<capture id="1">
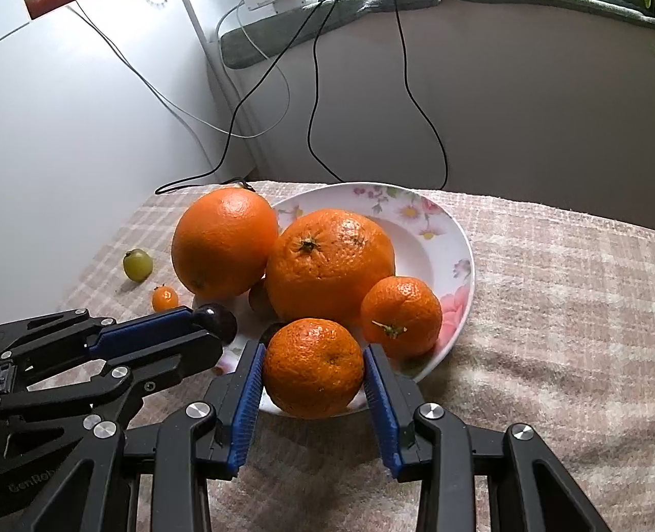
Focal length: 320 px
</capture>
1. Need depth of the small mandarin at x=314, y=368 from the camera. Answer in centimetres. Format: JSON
{"answer_cm": 10.4}
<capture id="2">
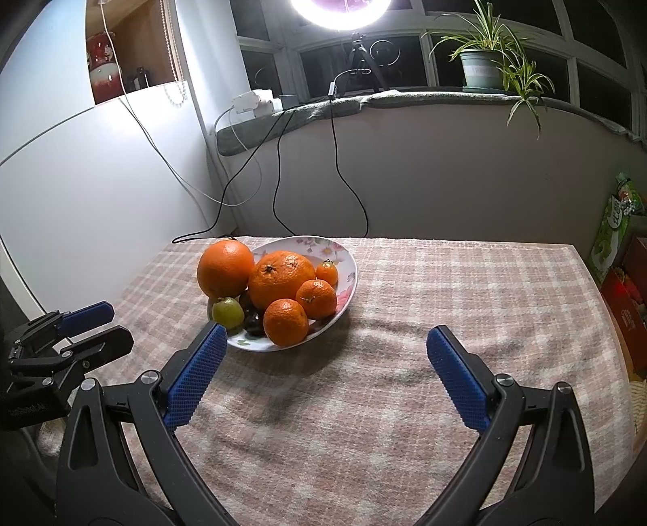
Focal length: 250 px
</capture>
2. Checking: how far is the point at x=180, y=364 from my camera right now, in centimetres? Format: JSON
{"answer_cm": 7.4}
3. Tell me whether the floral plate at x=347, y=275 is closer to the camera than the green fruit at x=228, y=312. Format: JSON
{"answer": false}
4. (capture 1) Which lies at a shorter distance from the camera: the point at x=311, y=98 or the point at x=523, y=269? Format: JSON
{"answer": "point at x=523, y=269"}
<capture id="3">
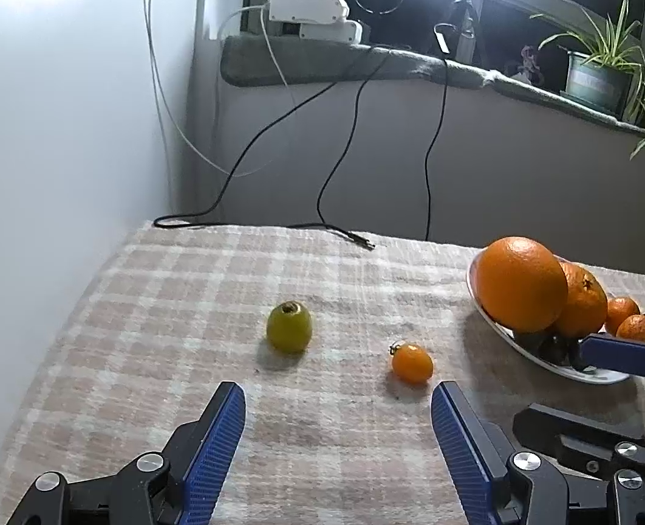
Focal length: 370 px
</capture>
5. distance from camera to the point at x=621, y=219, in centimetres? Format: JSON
{"answer_cm": 67.1}
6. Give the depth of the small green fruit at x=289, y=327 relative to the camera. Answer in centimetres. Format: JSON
{"answer_cm": 24.3}
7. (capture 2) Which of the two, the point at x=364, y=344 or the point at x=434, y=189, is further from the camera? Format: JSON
{"answer": "point at x=434, y=189"}
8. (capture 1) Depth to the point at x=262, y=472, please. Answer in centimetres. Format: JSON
{"answer_cm": 14.0}
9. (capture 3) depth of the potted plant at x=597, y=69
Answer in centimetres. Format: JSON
{"answer_cm": 54.3}
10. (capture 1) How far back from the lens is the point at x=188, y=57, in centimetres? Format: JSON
{"answer_cm": 48.1}
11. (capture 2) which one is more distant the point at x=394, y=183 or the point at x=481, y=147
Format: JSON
{"answer": "point at x=394, y=183"}
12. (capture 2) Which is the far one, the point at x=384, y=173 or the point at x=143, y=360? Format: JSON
{"answer": "point at x=384, y=173"}
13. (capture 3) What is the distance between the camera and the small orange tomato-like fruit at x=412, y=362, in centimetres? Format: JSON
{"answer_cm": 23.3}
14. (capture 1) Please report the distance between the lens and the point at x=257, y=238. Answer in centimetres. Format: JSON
{"answer_cm": 17.8}
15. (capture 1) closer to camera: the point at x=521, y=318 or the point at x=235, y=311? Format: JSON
{"answer": "point at x=521, y=318"}
